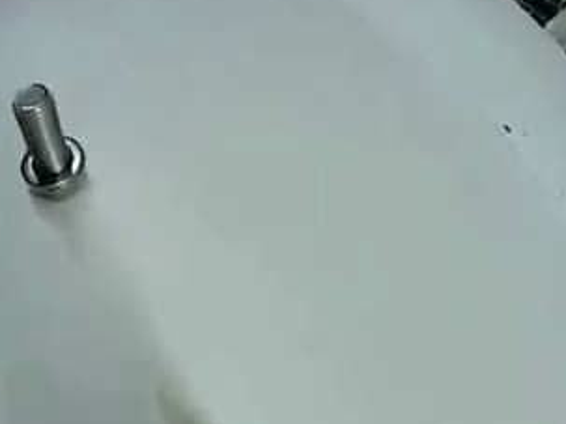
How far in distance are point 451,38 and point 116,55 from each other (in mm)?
388

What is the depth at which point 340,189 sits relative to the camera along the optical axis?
251mm

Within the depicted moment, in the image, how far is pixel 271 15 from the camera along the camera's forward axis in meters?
0.340

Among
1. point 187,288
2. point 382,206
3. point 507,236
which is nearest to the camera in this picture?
point 187,288

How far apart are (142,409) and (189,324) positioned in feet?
0.158

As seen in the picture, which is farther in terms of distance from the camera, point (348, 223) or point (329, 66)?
point (329, 66)

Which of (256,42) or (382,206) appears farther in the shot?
(256,42)

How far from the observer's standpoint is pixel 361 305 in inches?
8.43

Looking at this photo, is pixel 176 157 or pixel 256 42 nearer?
pixel 176 157

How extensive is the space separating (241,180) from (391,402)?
0.152 m

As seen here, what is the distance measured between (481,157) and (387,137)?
0.102 metres

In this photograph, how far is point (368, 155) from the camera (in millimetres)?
274

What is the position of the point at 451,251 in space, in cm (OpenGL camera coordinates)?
(11.6, -2.1, -25.5)

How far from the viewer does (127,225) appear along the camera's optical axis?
0.655 feet

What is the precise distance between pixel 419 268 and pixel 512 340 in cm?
9.4

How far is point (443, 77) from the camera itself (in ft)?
1.214

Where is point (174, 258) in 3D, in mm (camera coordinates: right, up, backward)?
(-56, -24, -198)

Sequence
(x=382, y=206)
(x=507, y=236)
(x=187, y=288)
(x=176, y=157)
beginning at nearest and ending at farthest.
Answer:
1. (x=187, y=288)
2. (x=176, y=157)
3. (x=382, y=206)
4. (x=507, y=236)

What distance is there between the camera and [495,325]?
0.781 ft

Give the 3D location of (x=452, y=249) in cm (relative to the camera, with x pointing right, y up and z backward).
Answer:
(11.8, -2.0, -25.6)

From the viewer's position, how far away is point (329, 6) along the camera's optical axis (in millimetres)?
380

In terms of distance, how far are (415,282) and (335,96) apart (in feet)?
0.495

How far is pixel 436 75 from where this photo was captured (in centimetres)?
36.6
